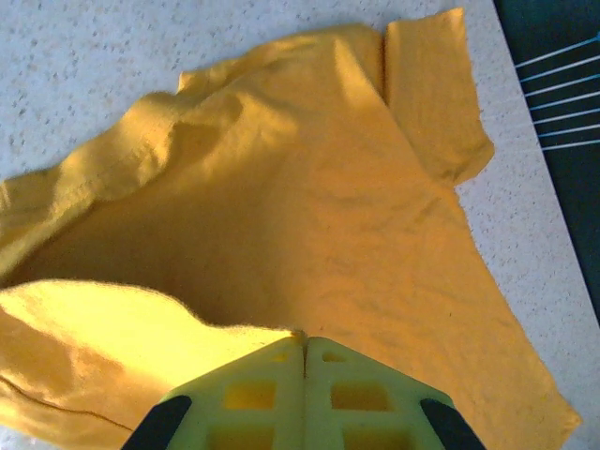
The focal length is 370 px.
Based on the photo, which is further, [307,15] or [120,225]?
[307,15]

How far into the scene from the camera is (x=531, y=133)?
17.32 inches

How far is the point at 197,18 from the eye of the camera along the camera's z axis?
24.8cm

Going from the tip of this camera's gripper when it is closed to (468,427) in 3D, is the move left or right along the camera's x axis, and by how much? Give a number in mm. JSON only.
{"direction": "right", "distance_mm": 25}

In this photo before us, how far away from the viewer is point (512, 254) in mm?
433

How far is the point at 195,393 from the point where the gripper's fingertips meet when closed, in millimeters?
34

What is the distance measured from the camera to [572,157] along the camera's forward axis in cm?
43.8

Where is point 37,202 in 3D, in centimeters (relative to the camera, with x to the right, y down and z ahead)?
(-14.8, -1.3, 20.4)

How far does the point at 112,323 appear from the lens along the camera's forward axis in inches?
7.09

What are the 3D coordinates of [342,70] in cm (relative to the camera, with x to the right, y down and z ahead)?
(3.3, -12.1, 28.5)

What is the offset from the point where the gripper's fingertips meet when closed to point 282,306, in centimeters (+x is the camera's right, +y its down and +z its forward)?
(-1.5, 3.0, 19.4)

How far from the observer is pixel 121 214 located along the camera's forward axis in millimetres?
226

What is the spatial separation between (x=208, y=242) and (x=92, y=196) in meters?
0.078

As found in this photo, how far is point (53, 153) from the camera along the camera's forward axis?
0.213 meters

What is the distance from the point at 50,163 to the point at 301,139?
0.541 ft

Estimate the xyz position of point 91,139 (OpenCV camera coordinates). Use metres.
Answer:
(-0.123, -0.050, 0.213)

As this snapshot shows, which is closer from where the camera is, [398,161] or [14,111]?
[14,111]

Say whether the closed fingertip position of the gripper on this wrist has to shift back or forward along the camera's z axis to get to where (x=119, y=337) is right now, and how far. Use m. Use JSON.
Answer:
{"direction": "forward", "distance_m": 0.093}

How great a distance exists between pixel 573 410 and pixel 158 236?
0.613 m

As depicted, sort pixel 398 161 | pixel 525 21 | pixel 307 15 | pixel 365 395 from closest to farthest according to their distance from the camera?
pixel 365 395, pixel 307 15, pixel 398 161, pixel 525 21

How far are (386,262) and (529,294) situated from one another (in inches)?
9.65

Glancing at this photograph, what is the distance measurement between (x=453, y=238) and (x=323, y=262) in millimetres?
157

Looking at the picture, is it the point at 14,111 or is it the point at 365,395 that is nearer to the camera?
the point at 365,395

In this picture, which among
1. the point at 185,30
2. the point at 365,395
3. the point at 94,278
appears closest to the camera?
the point at 365,395

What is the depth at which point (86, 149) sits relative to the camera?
211 millimetres

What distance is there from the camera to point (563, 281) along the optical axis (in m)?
0.492

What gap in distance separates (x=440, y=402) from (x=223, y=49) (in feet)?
0.859
